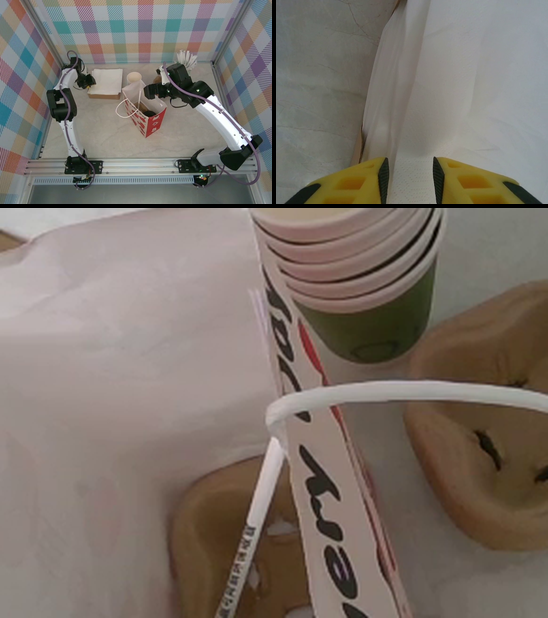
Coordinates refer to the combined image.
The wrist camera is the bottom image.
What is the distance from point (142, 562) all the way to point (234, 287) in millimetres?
185

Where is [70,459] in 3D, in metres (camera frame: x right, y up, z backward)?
(-0.081, -0.018, -0.291)

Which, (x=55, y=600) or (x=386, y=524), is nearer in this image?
(x=55, y=600)

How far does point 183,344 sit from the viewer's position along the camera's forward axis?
237 mm

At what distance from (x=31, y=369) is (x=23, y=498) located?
0.05 metres

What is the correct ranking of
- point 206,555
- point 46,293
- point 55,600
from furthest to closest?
point 206,555 > point 55,600 > point 46,293

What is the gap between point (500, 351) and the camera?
1.144 ft

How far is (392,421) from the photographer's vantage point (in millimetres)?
426

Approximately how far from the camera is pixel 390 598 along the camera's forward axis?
0.601 feet

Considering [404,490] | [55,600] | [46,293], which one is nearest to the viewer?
[46,293]

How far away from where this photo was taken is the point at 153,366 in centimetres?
25.0

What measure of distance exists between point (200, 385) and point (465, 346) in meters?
0.14

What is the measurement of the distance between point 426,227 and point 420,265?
0.02 meters

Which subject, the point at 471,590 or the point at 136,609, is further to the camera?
the point at 471,590

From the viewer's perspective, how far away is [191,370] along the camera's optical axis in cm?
25.6

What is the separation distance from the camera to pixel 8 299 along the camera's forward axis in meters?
0.21

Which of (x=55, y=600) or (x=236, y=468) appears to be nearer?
(x=55, y=600)

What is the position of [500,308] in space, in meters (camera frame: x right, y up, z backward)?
(0.102, 0.047, -0.341)

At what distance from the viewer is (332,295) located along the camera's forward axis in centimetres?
33.1

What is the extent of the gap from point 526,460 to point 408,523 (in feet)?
0.26

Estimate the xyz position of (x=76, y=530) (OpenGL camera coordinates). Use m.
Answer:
(-0.080, -0.047, -0.294)

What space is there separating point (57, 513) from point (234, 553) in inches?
5.20

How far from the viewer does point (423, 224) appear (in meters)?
0.31
